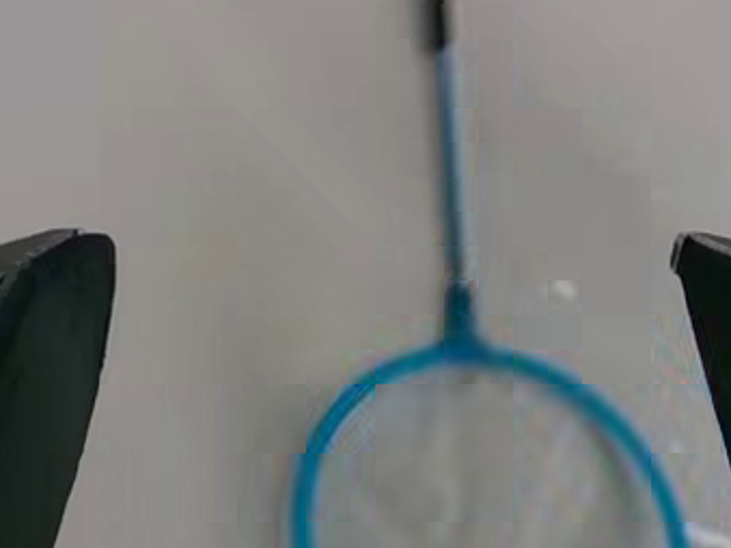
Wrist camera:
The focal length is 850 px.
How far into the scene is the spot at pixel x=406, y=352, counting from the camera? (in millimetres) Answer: 168
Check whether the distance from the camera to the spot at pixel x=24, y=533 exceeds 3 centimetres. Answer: yes
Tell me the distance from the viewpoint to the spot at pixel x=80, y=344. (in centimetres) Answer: 9.0
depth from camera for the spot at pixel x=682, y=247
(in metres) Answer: 0.100
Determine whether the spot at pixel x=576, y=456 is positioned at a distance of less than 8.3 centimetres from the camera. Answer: no
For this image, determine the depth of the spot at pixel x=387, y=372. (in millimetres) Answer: 166
